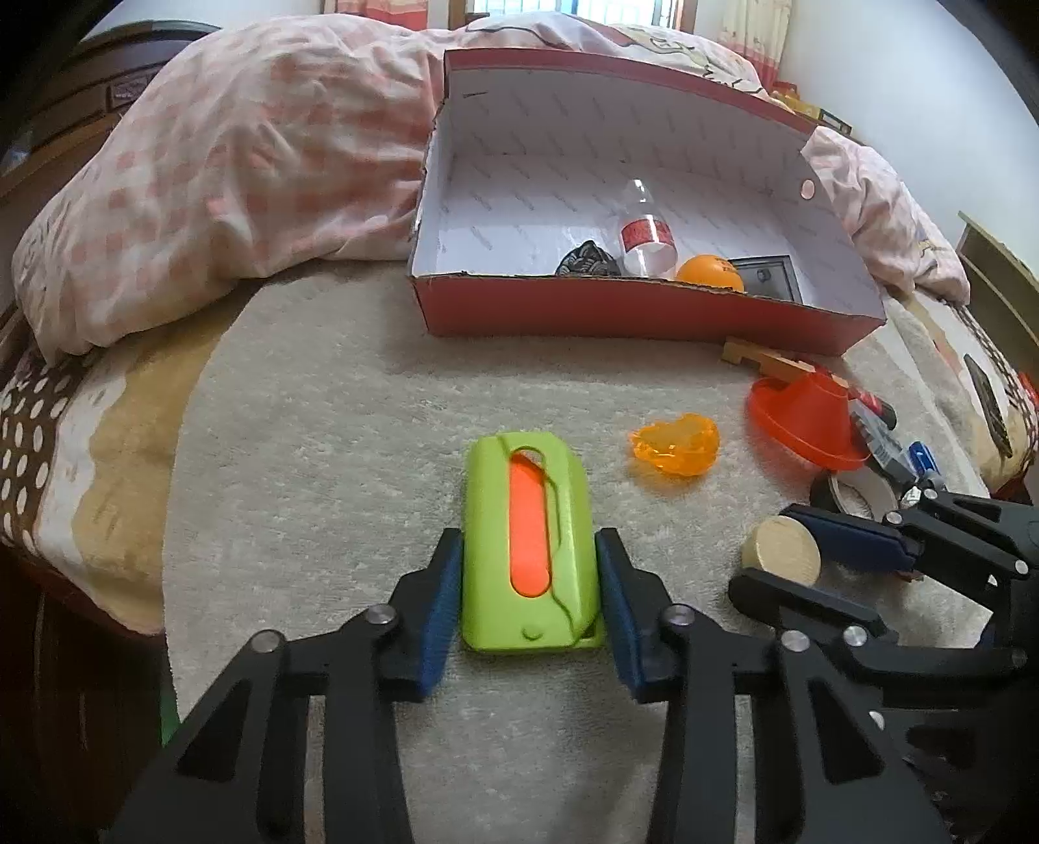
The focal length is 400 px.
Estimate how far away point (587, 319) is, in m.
0.179
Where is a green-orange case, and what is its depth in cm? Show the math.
Pixel: (529, 545)
Opposite edges: (464, 541), (593, 541)
Apparent span = 593 - 464 = 129 px
Real span ≈ 3.7 cm
Depth = focal length * real span / apparent span = 400 * 3.7 / 129 = 11.5 cm
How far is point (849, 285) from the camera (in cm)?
19.4
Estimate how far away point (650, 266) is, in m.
0.187
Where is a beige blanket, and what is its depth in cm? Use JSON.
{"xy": [312, 415], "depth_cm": 15.5}
